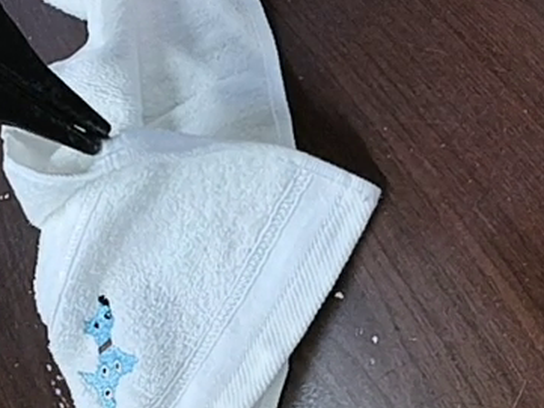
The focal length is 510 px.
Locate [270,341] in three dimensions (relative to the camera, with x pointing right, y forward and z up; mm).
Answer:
(-1, 193, -53)

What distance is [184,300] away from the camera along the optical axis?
0.686 ft

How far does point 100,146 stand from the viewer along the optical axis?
0.168 meters

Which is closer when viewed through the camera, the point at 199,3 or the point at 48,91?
the point at 48,91

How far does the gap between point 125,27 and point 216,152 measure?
3.17 inches

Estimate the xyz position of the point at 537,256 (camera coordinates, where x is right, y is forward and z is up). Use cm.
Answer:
(9.0, 15.6, -1.7)

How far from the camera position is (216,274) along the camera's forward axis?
205mm

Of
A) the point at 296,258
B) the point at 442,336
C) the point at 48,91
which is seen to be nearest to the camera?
the point at 48,91

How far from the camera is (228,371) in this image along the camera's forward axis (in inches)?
7.79

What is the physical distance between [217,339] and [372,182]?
8.7 centimetres

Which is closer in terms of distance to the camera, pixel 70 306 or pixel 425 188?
pixel 425 188

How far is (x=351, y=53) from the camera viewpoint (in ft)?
0.654

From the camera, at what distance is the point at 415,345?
0.566 ft

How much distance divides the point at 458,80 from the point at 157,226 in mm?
133

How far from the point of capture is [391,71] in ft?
0.625

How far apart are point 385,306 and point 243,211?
6.7cm

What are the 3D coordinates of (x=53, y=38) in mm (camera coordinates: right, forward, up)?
(-143, 303, 109)

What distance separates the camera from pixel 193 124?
22.8 cm

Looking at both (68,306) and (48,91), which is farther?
(68,306)

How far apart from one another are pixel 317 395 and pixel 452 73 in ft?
0.436

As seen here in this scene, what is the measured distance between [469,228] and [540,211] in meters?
0.026

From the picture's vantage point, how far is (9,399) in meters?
0.283

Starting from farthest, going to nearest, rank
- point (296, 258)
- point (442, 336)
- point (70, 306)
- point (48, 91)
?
point (70, 306), point (296, 258), point (442, 336), point (48, 91)
